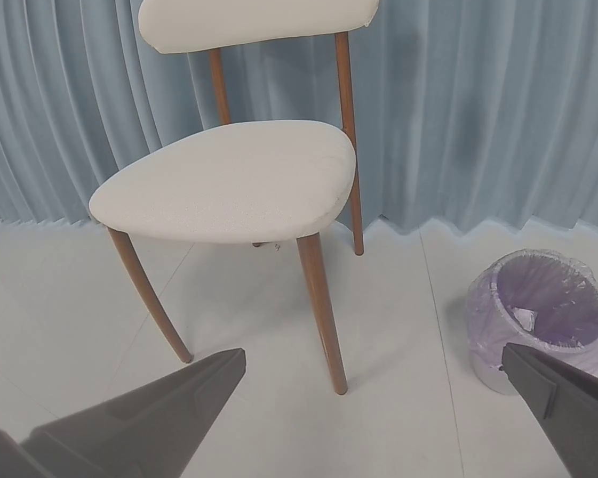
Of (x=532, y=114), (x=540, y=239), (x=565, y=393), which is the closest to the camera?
(x=565, y=393)

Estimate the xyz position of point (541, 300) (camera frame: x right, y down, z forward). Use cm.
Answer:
(48.5, 14.0, 42.1)

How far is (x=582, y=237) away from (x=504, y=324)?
79.2 cm

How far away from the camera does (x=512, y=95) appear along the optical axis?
539mm

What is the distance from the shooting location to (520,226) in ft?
2.43

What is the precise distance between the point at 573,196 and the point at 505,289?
61.0cm

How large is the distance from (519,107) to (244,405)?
1.04 metres

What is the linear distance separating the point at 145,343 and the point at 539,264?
3.100 feet

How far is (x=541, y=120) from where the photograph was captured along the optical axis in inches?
21.10

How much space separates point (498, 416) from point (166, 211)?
67.0 cm

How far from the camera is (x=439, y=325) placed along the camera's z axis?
598mm

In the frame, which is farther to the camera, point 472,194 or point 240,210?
point 472,194

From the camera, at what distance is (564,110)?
46.7 cm

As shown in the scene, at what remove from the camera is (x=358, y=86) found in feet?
2.00

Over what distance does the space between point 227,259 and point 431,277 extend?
63.0 centimetres

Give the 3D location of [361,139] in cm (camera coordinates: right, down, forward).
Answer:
(16.5, -27.2, 70.6)

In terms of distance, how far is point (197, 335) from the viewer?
0.70 meters

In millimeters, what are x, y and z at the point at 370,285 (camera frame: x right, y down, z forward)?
(192, 129, 735)

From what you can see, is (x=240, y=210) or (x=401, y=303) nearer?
(x=240, y=210)

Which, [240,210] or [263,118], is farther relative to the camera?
[263,118]

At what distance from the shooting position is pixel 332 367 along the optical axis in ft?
1.53

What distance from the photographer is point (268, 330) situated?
2.250ft

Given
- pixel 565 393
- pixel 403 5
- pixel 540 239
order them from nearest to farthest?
pixel 565 393, pixel 403 5, pixel 540 239
